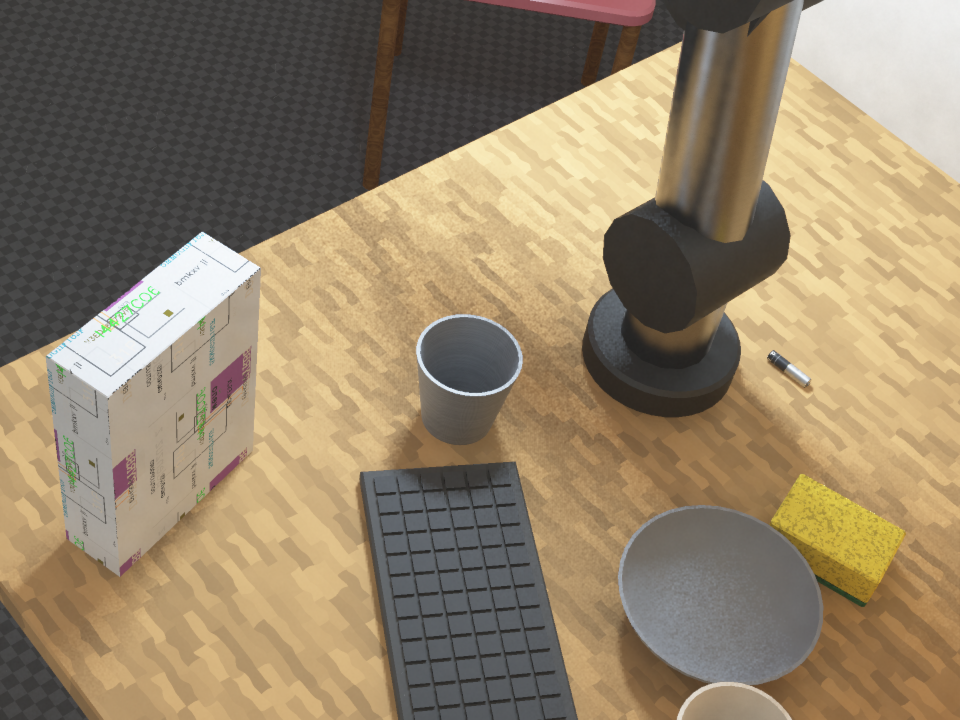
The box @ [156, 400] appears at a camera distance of 3.5 ft.
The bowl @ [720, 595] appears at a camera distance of 4.0 ft.
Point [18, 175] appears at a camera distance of 8.6 ft.
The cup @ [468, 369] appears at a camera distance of 4.3 ft.
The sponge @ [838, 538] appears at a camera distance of 4.1 ft.
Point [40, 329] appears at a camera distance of 7.9 ft.
